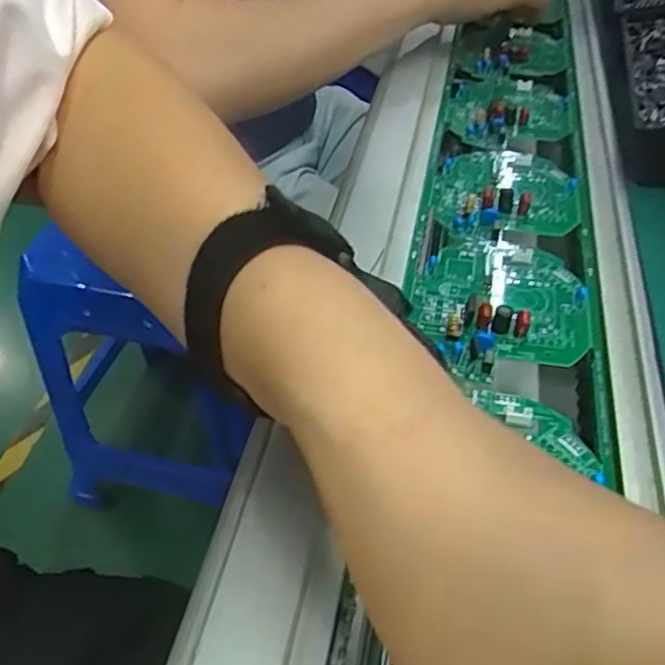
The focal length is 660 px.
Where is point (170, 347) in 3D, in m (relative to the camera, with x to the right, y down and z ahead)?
(-0.193, 0.018, 0.782)

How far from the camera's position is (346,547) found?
14.5 cm

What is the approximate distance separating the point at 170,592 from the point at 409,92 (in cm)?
37.4

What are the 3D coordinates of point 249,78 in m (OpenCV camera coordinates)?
(-0.058, -0.178, 0.462)

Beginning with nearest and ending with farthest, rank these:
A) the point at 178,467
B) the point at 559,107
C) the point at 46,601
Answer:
the point at 46,601 < the point at 559,107 < the point at 178,467

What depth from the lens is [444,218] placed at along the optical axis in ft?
1.261

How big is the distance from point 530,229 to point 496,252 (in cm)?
3.8

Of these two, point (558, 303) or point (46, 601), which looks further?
point (46, 601)

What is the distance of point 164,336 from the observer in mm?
780

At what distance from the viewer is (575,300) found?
0.328m

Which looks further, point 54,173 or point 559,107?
point 559,107

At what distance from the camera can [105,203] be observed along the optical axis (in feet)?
0.779

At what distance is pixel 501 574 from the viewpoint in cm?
12.8

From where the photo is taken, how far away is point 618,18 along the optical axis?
19.20 inches

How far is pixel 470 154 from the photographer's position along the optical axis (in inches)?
17.22

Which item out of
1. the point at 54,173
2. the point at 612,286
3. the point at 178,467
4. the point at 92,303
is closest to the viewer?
the point at 54,173

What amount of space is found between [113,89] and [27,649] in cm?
30.1

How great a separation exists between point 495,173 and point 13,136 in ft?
0.945

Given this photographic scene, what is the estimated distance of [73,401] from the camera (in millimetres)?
940

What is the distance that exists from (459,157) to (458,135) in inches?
1.34

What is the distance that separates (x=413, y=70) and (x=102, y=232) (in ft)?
1.110

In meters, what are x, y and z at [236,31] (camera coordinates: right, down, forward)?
(-0.063, -0.196, 0.430)

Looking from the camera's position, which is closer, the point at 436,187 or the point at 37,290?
the point at 436,187
